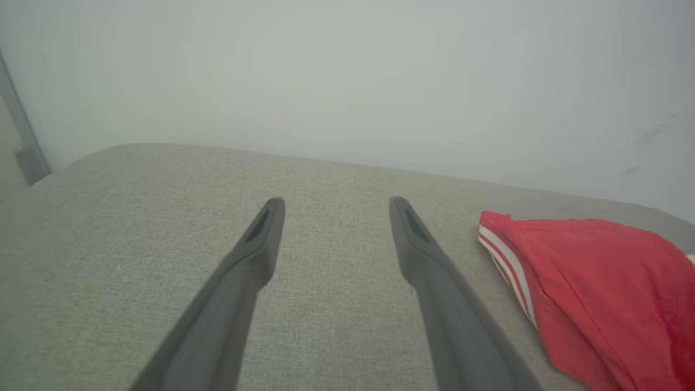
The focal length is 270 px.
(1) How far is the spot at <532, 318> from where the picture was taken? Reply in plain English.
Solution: Maybe 20.6 centimetres.
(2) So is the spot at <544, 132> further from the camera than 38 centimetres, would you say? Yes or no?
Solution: Yes.
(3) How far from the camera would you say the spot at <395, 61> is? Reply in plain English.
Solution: Around 50.6 centimetres.
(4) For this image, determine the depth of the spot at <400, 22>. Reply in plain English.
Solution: It's 47.2 centimetres away.
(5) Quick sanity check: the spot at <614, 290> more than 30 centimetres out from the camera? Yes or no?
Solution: No.
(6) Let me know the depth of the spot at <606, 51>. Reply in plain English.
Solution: Estimated at 49.4 centimetres.
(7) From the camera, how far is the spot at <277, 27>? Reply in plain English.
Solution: The spot at <277, 27> sits about 47.5 centimetres away.
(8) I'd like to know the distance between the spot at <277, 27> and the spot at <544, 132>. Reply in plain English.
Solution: About 60.5 centimetres.
